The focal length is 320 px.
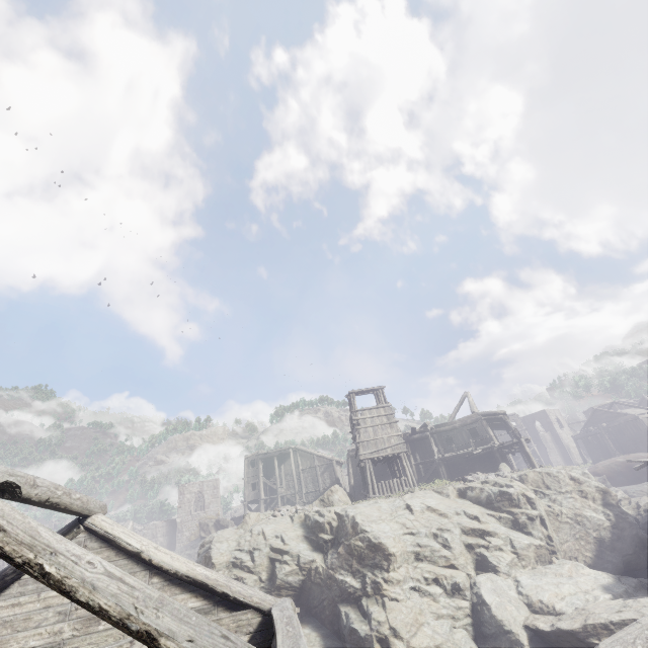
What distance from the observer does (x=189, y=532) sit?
157ft

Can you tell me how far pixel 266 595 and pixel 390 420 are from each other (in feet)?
66.2

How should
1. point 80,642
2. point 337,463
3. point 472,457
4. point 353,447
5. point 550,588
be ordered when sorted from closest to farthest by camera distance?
point 80,642
point 550,588
point 472,457
point 353,447
point 337,463

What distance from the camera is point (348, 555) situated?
14555 millimetres

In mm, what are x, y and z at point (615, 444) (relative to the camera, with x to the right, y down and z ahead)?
(45231, 18800, 50344)

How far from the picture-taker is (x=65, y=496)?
6.88m

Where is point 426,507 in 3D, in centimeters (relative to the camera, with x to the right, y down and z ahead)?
(532, 952, 1678)

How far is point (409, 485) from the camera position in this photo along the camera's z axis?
2377cm

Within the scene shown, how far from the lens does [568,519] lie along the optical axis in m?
17.7

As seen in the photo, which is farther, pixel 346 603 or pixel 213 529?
pixel 213 529

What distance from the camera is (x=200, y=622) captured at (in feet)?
12.4

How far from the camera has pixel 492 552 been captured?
49.3ft

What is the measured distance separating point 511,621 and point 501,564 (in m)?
2.69

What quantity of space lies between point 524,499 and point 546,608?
6.21m

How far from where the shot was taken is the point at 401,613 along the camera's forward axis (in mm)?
12273

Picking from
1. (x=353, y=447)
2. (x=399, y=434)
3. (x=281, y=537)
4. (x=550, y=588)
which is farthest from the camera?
(x=353, y=447)

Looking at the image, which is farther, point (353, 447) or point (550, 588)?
point (353, 447)

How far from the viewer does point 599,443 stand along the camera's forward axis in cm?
5203

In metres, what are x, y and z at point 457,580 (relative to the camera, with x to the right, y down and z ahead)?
(5.56, 10.73, 13.54)

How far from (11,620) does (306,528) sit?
12795 mm

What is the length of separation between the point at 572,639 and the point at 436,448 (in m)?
19.6

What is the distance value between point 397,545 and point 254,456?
110 ft
